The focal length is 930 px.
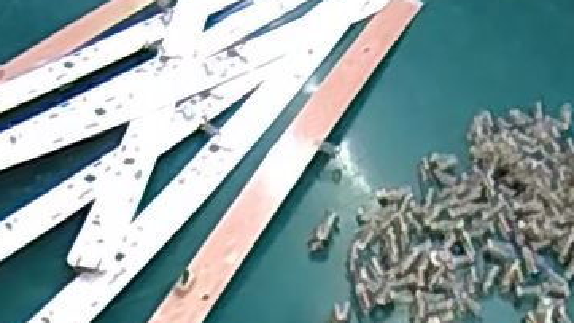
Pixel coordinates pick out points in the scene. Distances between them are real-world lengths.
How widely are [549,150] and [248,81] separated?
0.150m

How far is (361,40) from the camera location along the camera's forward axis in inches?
18.91

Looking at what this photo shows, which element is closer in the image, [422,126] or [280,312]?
[280,312]

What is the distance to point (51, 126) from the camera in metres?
0.432

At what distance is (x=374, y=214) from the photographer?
0.394 metres

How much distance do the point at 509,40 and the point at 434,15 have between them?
4.5 cm

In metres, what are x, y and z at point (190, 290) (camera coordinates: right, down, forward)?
(-0.037, 0.050, 0.362)

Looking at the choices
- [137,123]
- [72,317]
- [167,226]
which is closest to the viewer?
[72,317]

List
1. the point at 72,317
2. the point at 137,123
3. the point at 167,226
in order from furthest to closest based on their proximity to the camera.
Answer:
the point at 137,123
the point at 167,226
the point at 72,317

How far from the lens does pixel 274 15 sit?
20.07 inches

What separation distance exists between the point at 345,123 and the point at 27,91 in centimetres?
15.4

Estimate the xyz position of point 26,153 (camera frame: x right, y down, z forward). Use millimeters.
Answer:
(-115, -3, 421)

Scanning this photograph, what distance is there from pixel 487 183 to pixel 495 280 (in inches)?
1.99

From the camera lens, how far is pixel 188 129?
1.455ft

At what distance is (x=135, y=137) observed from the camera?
43.3 centimetres

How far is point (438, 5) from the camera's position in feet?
1.668

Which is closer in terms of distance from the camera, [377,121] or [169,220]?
[169,220]

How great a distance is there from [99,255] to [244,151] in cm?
9.1

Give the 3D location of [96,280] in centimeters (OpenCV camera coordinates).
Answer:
(-7.4, 4.6, 36.4)

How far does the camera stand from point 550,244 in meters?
0.375

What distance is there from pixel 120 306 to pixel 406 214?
0.403 ft

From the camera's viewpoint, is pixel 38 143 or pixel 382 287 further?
pixel 38 143

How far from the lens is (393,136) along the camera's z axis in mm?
429
